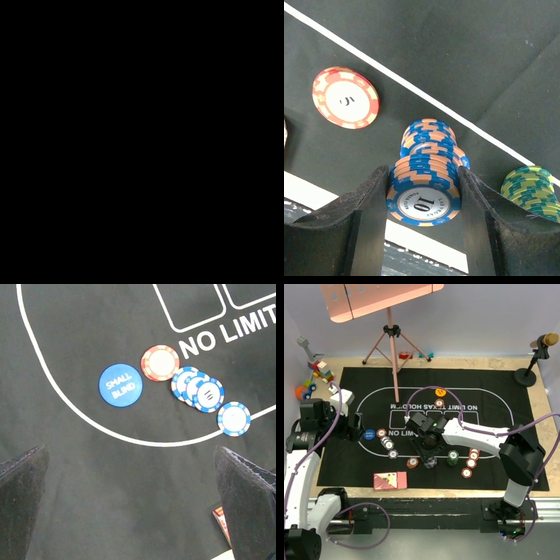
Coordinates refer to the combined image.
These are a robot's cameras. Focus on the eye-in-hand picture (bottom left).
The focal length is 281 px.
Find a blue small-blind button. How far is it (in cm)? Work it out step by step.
Location: (120, 385)
Opposite edges: (100, 375), (140, 395)
Apparent size = √((140 − 100)² + (395 − 375)²) = 45 px
True size ≈ 5.0 cm
Distance = focal length × true size / apparent size = 281 × 5.0 / 45 = 31.2 cm
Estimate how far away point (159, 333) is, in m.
0.33
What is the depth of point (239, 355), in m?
0.33
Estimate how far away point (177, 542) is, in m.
0.32
